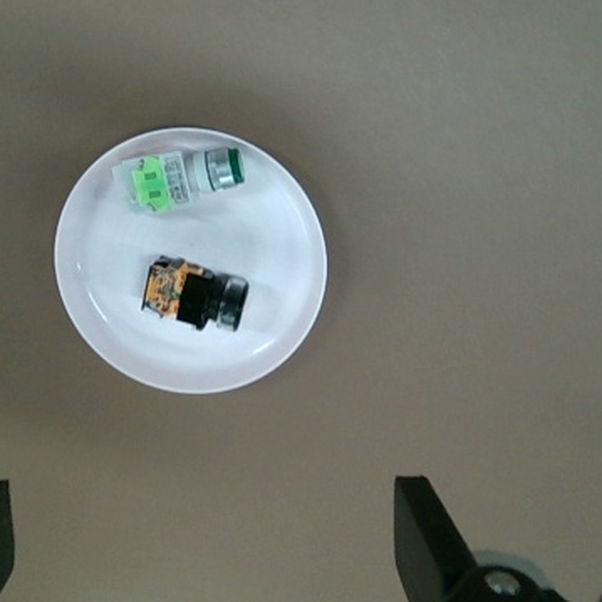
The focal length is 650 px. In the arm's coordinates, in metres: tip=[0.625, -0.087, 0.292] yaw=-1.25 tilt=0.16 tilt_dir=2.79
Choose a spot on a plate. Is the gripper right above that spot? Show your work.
Plate: pixel (254, 230)
Going straight down, the gripper lands at: (266, 242)
Gap right in the image ~ -0.009 m
Gap up in the image ~ 0.008 m
Image right, in the arm's axes = (cos(yaw), sin(yaw)) = (cos(-1.25), sin(-1.25)) = (0.315, -0.949)
Image up, in the arm's axes = (-sin(yaw), cos(yaw)) = (0.949, 0.315)
Move = gap right * image right + gap up * image up = -0.009 * (0.315, -0.949) + 0.008 * (0.949, 0.315) = (0.005, 0.011) m
Goal = tip + move = (0.625, -0.087) + (0.005, 0.011) = (0.630, -0.076) m
Length of the move = sqrt(0.005**2 + 0.011**2) = 0.012 m
Lined up (within 0.02 m)? 0.012 < 0.02, so yes
